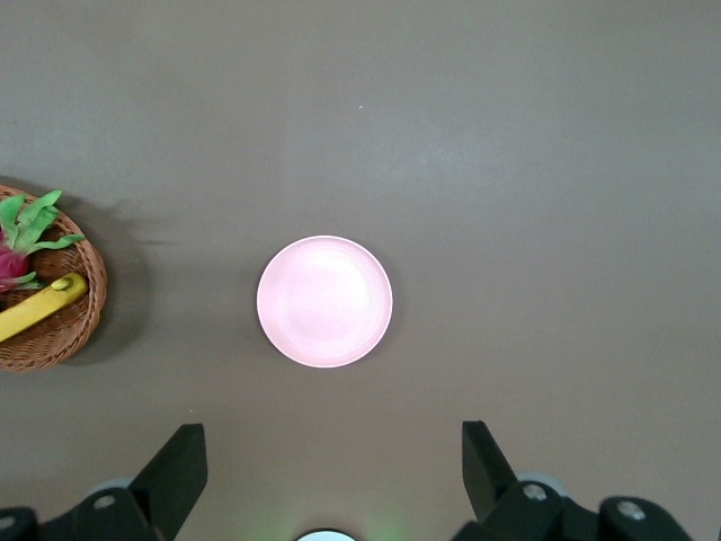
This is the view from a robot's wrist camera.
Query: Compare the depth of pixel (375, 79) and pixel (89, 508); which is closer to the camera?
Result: Pixel (89, 508)
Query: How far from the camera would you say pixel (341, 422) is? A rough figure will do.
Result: 69 centimeters
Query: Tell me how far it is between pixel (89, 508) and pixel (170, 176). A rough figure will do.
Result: 60 centimeters
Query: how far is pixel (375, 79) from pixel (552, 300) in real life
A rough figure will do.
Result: 42 centimeters
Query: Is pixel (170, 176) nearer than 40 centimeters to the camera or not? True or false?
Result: False
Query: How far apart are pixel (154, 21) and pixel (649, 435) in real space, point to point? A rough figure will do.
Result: 98 centimeters
